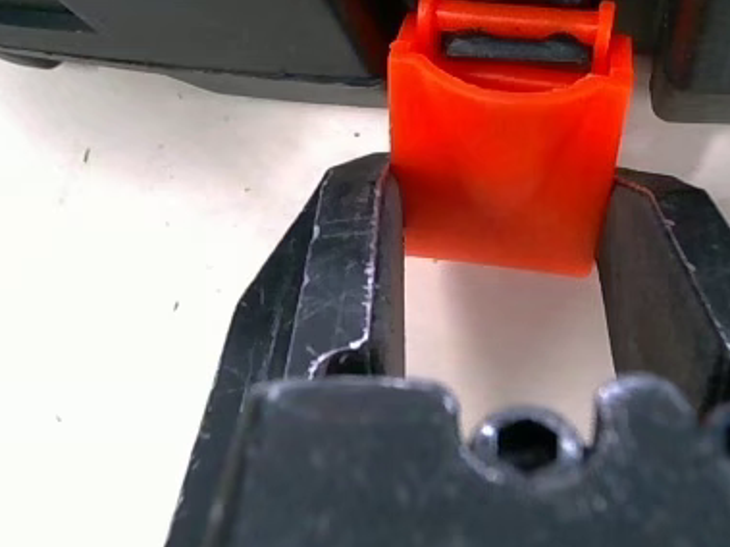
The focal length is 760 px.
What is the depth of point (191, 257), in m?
0.126
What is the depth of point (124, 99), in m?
0.137
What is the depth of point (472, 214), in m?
0.096
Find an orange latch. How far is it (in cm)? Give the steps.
Pixel: (505, 147)
Endpoints: (391, 121), (618, 141)
Size in pixels = √((618 − 391)² + (141 − 121)²) = 228 px
Physical size ≈ 2.6 cm
Depth = focal length × physical size ÷ size in pixels = 760 × 2.6 ÷ 228 = 8.7 cm
